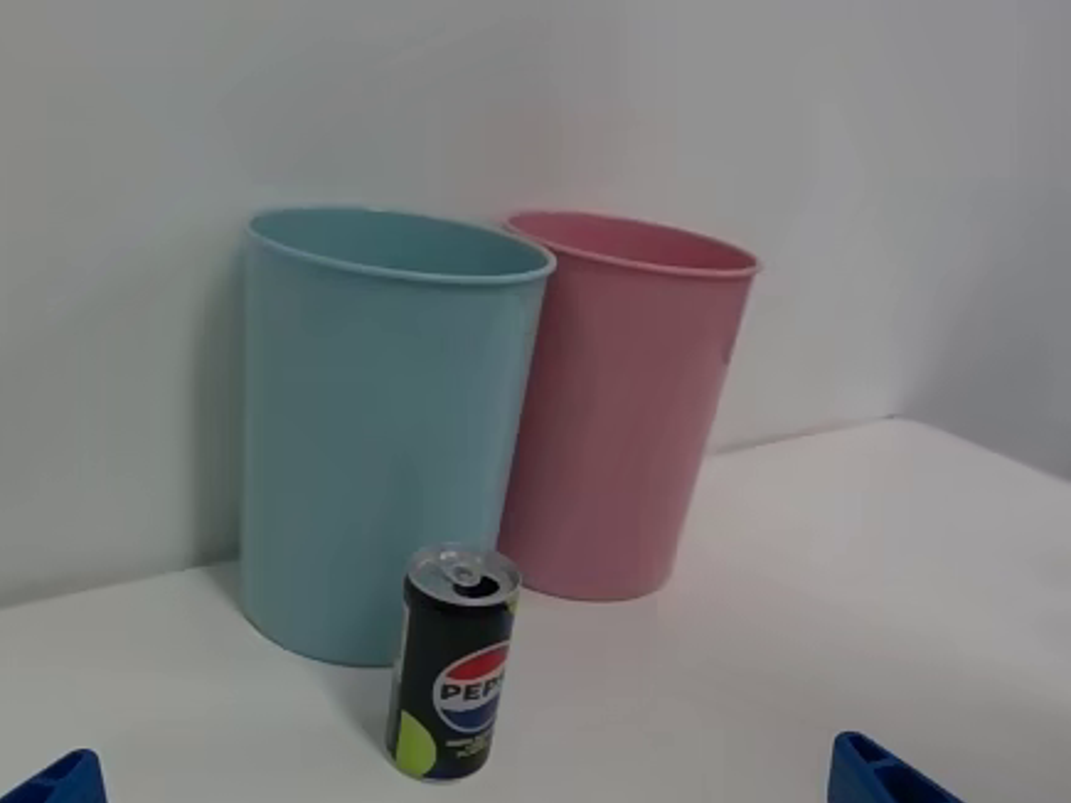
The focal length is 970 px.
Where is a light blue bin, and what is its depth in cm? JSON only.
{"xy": [380, 390], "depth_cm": 46.8}
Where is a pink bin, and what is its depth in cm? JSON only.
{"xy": [633, 348], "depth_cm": 55.7}
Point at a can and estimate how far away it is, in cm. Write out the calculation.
Location: (456, 621)
Endpoints: (429, 780), (467, 549)
Size in pixels = sqrt((467 - 429)^2 + (780 - 549)^2) = 234 px
Real size ≈ 11.1 cm
Depth = focal length * real size / size in pixels = 970 * 11.1 / 234 = 46.0 cm
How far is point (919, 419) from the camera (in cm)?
110.9
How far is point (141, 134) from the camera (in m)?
0.49
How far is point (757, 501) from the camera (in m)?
0.81
